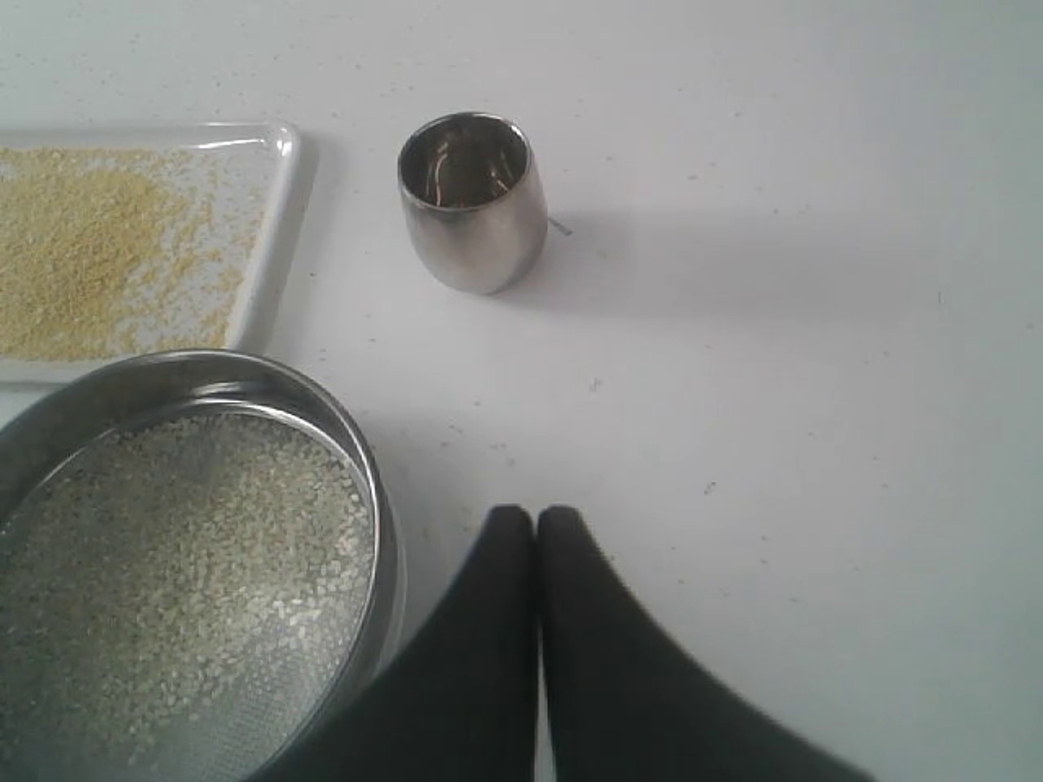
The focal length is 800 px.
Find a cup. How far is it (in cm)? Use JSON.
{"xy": [468, 180], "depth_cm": 44.1}
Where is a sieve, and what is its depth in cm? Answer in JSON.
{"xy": [160, 427], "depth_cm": 35.5}
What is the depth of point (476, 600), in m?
0.087
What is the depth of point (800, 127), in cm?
50.2
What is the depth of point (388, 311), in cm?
44.7
